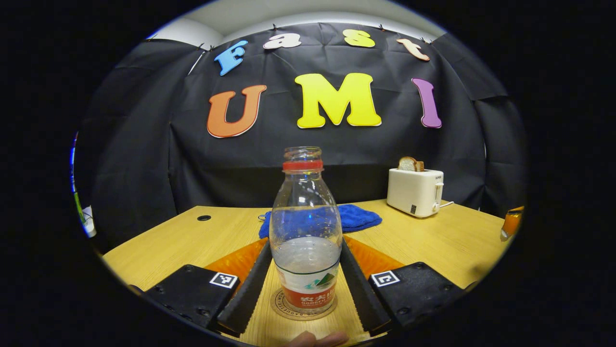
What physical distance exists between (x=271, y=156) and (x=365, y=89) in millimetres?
500

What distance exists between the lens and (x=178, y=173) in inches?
22.21

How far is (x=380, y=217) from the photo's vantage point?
409mm

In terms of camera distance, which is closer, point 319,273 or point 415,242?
point 319,273

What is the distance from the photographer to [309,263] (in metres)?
0.097

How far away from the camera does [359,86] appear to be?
1.668 ft

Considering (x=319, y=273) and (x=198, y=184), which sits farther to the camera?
(x=198, y=184)

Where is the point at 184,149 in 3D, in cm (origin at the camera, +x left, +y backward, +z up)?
(59.1, -55.4, 15.0)

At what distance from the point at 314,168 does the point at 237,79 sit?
78.0cm

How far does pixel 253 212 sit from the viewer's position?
503 mm

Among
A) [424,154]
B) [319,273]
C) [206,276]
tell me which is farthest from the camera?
[424,154]

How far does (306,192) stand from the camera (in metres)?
0.106

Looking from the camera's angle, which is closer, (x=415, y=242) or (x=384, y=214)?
(x=415, y=242)

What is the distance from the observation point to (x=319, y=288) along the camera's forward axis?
0.332 feet

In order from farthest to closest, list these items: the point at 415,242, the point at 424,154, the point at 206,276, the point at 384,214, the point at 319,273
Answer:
the point at 424,154
the point at 384,214
the point at 415,242
the point at 319,273
the point at 206,276

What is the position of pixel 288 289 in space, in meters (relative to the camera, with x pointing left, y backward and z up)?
(0.018, -0.107, -0.120)

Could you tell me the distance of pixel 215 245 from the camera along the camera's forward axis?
0.864 feet

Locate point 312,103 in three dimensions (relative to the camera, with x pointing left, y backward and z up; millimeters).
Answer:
(-19, -524, 318)

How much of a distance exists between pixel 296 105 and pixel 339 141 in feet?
0.762

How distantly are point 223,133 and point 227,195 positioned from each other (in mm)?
298

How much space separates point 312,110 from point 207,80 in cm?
65.1

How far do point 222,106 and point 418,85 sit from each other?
0.951m

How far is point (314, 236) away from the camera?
3.94 inches
